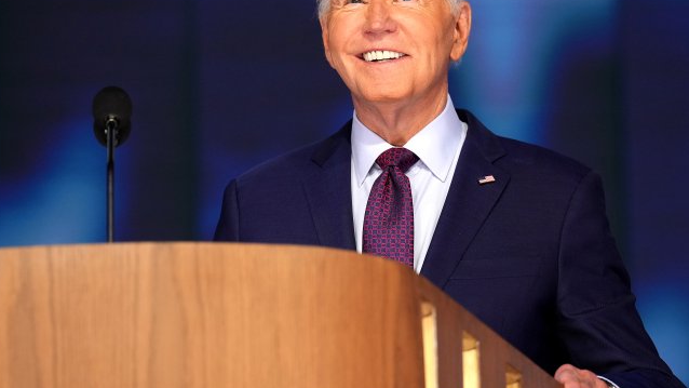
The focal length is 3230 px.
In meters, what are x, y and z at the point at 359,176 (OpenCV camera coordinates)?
(0.03, -0.03, 5.86)

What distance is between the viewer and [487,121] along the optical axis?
8072mm

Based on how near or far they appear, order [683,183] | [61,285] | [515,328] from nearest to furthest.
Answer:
[61,285] < [515,328] < [683,183]

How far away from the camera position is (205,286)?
10.4 feet

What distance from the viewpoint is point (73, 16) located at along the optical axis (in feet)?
27.3

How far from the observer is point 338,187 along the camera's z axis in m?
5.75

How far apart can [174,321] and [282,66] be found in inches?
203

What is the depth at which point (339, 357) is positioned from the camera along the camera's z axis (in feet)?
10.6

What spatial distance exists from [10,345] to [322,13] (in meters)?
3.00

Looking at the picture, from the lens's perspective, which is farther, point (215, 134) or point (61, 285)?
point (215, 134)

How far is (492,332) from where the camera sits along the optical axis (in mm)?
3786

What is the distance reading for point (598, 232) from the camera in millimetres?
5484

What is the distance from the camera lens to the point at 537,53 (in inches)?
320

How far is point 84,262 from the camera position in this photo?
3132 mm

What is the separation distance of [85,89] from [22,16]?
0.26 m

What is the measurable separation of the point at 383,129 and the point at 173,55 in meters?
2.46

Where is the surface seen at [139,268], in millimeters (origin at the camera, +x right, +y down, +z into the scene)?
(-199, 73, 3144)

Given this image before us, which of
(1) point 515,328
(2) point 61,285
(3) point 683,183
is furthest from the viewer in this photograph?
(3) point 683,183

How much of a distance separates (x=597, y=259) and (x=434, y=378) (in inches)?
77.5

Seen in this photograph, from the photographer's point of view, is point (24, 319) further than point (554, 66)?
No

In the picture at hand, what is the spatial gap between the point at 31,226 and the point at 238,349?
494 cm

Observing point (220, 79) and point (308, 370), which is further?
point (220, 79)

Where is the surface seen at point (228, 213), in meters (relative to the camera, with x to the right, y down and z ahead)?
(-0.22, 0.04, 5.98)
